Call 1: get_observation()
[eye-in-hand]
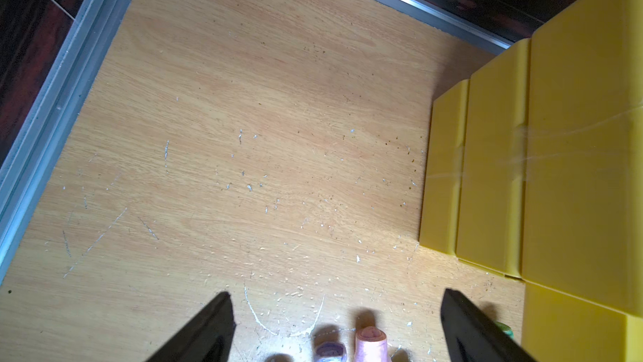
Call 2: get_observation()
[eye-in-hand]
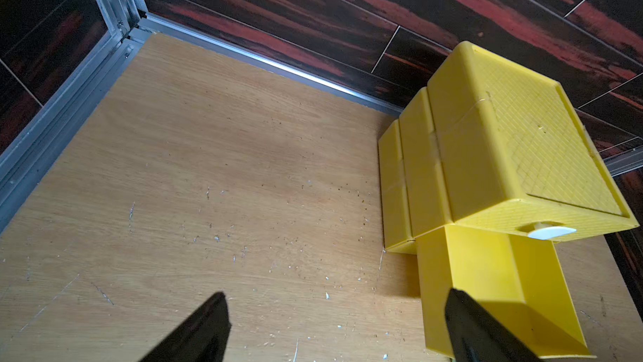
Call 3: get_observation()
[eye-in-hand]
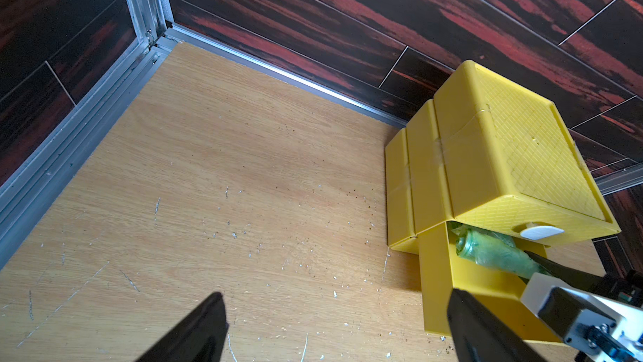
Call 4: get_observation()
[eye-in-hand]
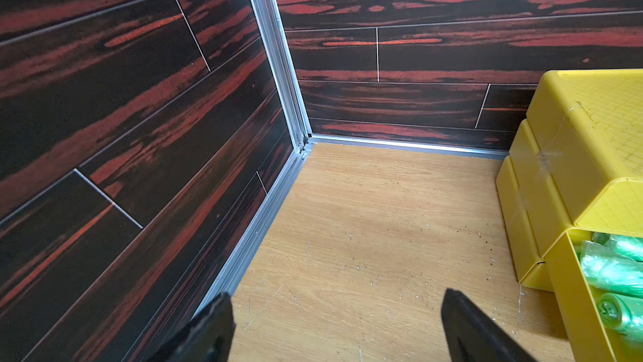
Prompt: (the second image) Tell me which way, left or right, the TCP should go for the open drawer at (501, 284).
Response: right

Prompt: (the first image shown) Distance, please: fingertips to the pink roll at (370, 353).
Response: 233mm

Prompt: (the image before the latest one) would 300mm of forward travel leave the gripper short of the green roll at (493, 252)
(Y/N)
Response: N

